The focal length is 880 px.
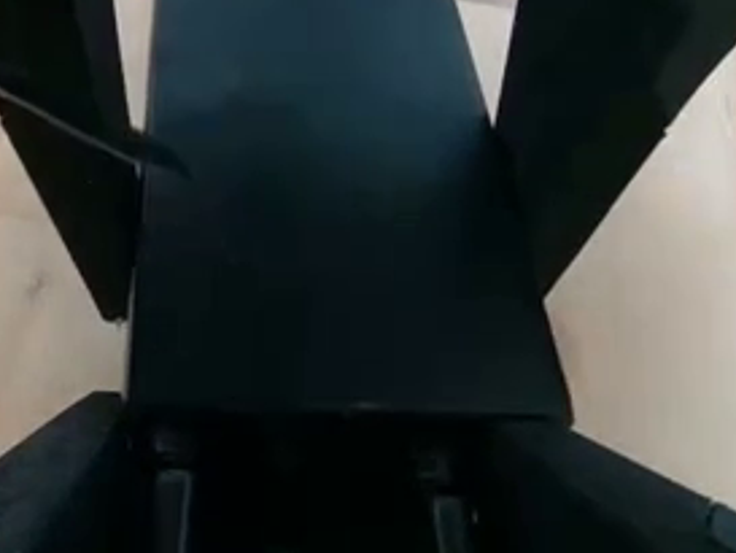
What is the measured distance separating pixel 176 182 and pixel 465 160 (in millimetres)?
39

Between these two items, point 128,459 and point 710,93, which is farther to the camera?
point 710,93

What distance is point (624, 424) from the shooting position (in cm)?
16.5

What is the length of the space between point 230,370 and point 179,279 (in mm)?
14

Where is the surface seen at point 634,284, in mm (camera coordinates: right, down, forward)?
(53, 2, 186)

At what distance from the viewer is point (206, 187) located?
0.109 metres

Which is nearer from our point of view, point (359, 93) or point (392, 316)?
point (392, 316)

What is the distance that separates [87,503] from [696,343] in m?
0.136

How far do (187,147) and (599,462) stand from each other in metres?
0.062

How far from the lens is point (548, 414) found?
0.099 metres

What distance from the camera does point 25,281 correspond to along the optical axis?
0.157 m

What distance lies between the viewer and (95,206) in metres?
0.100

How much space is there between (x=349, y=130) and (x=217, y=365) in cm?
4.1

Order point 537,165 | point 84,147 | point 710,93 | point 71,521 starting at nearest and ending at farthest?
1. point 71,521
2. point 84,147
3. point 537,165
4. point 710,93

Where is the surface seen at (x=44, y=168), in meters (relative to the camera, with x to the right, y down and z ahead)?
(-0.037, -0.012, 0.096)

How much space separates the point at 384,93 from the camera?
12.5cm

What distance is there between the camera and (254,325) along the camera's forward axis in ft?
0.322

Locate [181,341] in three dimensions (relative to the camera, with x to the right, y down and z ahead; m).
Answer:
(-0.021, 0.007, 0.095)

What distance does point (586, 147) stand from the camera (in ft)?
0.360

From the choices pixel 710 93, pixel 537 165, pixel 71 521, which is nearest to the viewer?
pixel 71 521

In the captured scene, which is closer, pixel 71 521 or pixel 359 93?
pixel 71 521

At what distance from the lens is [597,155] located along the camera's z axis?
11.0 centimetres
